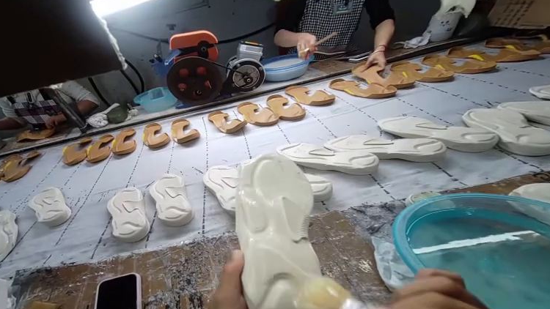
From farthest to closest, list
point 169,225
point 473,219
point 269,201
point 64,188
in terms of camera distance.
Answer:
point 64,188
point 169,225
point 473,219
point 269,201

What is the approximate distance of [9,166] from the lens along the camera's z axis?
0.77 metres

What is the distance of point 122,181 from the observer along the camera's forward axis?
64.6 cm

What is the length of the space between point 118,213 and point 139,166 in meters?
0.29

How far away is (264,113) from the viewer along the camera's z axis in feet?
3.10

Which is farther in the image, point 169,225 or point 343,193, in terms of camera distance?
point 343,193

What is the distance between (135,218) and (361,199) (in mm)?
500

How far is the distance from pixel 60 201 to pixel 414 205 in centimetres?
84.4

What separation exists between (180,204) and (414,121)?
67.5 cm

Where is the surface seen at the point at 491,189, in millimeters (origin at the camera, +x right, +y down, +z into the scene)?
(366, 92, 512)

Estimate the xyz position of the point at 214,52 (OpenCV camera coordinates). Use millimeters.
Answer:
(-236, -486, 945)

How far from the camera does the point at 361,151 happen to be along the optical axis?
0.65 m

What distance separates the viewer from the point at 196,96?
1014mm

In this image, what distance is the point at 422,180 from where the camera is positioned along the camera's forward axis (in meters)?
0.58

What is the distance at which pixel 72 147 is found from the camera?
86.2cm

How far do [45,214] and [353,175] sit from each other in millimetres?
816

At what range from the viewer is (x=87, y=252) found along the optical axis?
1.313 feet

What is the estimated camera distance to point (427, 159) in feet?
2.07

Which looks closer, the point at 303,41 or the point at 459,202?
the point at 459,202

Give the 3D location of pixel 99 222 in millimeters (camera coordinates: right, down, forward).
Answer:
(-447, 225, 485)

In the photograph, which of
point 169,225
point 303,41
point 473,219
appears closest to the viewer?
point 473,219

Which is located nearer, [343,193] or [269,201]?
[269,201]

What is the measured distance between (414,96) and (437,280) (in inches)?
36.27
